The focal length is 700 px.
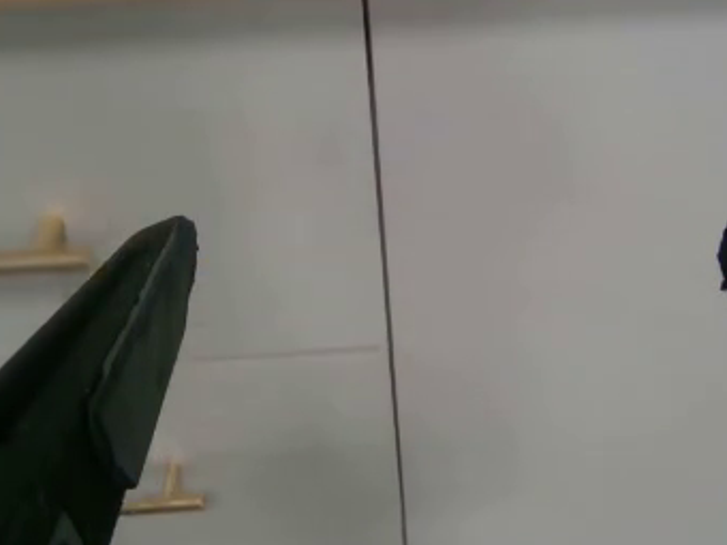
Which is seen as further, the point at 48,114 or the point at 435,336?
the point at 435,336

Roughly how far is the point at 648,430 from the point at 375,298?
269 mm

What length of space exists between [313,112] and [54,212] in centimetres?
13.2

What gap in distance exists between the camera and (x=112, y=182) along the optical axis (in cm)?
31.5

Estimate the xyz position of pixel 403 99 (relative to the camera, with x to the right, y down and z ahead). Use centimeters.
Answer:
(1.7, -7.2, 28.6)

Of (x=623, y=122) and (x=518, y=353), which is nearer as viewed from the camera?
(x=623, y=122)

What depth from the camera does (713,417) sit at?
0.505m

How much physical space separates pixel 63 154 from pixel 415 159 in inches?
5.94

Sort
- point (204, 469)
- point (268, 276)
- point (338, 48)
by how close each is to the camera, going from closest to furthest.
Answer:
point (338, 48) → point (268, 276) → point (204, 469)

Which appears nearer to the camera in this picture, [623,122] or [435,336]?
[623,122]

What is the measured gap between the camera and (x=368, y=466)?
53.1cm

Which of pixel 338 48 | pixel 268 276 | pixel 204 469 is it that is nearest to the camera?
pixel 338 48

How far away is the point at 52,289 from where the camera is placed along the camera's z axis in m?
0.368

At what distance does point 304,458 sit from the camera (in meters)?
0.517

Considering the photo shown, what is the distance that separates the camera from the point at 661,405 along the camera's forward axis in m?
0.487

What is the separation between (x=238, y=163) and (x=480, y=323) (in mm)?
175

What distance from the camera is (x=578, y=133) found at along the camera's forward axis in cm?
30.1

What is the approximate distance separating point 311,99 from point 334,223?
7.3 centimetres

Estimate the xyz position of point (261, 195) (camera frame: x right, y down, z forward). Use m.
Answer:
(-0.046, -0.036, 0.325)

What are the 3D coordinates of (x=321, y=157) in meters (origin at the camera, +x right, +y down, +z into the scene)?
(-0.018, -0.051, 0.308)

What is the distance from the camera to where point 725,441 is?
1.743 feet

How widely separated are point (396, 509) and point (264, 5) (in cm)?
45.8

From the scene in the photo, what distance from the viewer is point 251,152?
0.305 m
